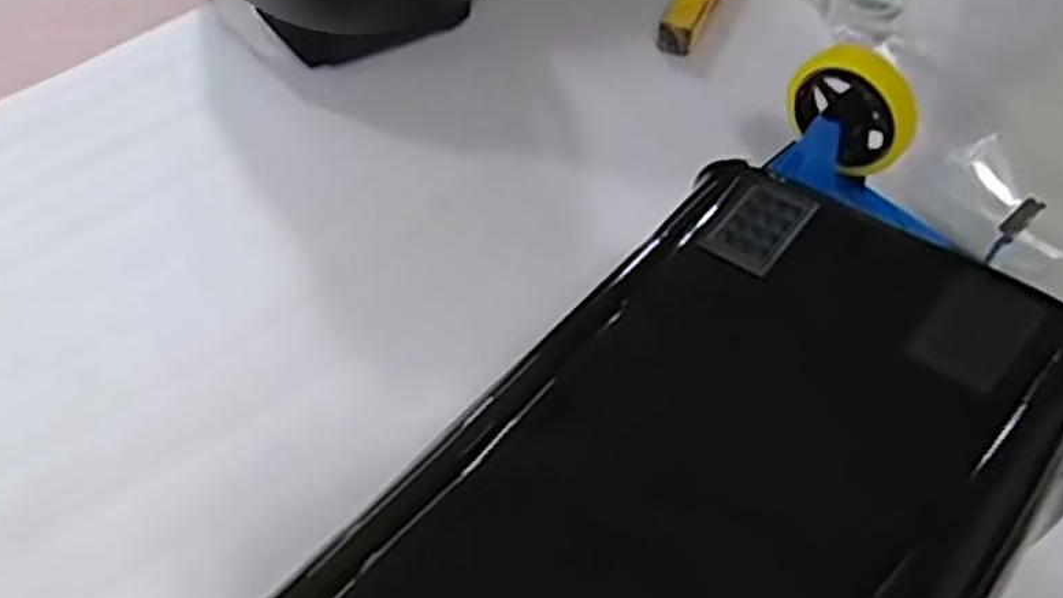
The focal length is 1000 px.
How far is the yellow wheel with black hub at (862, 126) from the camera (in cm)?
71.1
